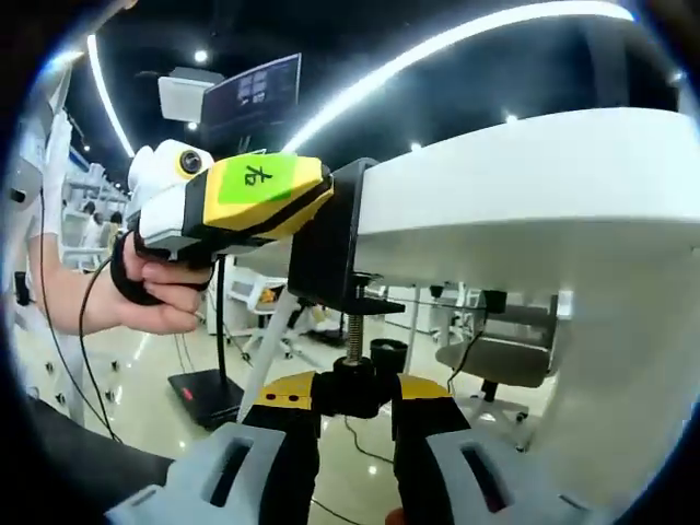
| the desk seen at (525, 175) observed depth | 4 cm. |
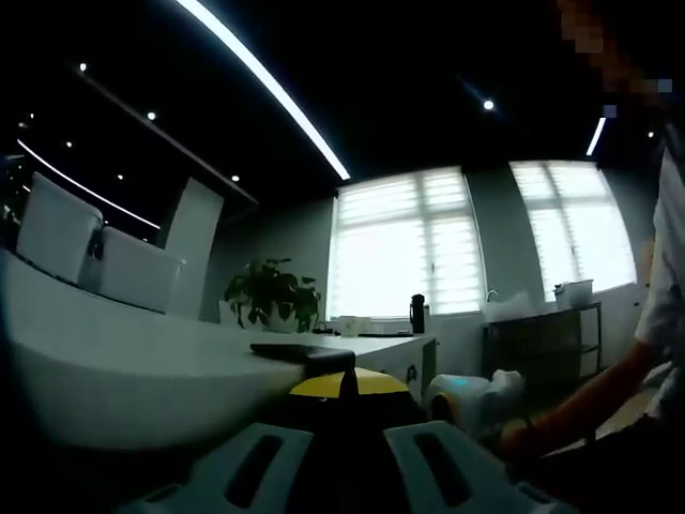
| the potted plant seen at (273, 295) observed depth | 88 cm. |
